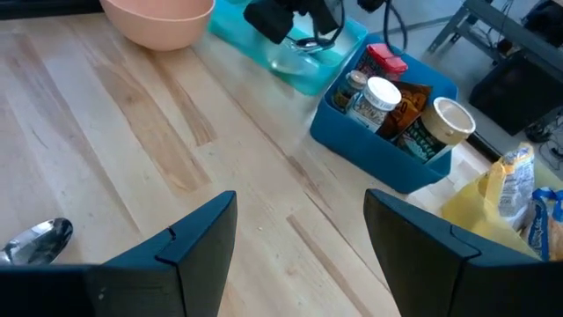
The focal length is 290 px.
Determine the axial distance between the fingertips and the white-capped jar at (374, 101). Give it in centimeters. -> 23.6 cm
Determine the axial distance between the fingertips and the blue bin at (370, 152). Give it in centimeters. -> 25.6 cm
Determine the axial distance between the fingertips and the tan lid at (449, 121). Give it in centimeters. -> 24.8 cm
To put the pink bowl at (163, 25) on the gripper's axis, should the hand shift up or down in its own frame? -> up
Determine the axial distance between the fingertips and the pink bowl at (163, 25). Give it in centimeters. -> 29.7 cm
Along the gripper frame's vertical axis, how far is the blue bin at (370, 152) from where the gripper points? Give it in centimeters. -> down: 7.1 cm
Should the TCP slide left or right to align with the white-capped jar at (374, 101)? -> right
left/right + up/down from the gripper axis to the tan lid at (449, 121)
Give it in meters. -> right: 0.195 m, down: 0.027 m
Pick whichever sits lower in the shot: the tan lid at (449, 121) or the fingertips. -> the fingertips
